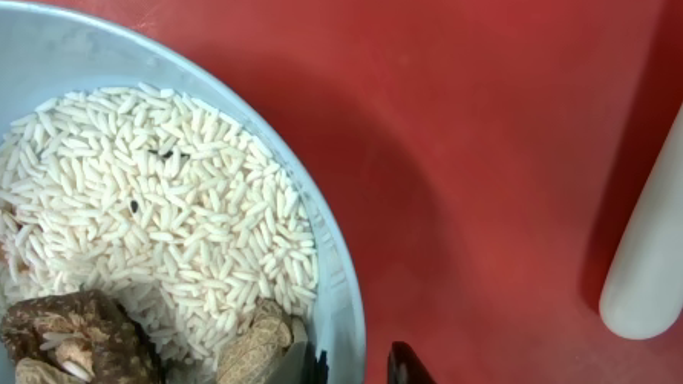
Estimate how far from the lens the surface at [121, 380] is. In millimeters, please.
Approximately 108 mm.
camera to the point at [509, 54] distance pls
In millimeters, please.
Approximately 121 mm.
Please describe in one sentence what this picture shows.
A pale blue bowl containing white rice grains, what appear to be peanuts in their shells and a rough dark brown piece rests on a red surface, with a white rounded object at the right and dark gripper tips at the bottom edge.
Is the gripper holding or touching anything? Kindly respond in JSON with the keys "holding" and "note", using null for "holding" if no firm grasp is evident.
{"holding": null, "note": "The dark tips are on either side of the bowl's rim, but no firm grasp is evident and contact cannot be confirmed."}
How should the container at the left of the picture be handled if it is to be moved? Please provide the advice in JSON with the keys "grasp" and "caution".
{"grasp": "Grip the rim securely with one finger inside and one outside.", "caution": "Keep it level and move it slowly so that the loose contents do not spill."}
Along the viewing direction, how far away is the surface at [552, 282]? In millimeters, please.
Approximately 134 mm.
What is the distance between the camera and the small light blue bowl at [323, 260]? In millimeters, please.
Approximately 116 mm.
